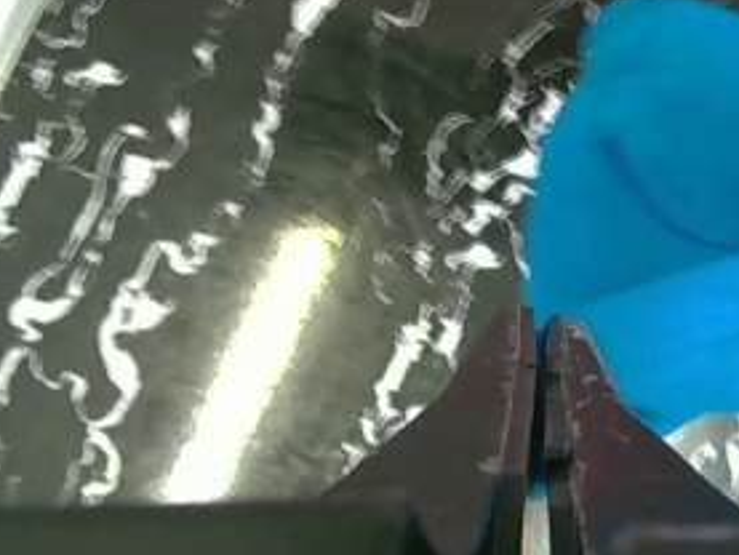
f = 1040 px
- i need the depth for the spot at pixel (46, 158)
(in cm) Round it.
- 50 cm
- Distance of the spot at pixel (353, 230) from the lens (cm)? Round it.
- 48 cm
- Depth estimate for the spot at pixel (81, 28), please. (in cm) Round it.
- 49 cm
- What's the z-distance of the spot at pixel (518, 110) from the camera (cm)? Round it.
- 47 cm
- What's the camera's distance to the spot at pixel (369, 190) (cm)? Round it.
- 48 cm
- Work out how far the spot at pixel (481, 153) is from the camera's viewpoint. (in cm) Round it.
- 48 cm
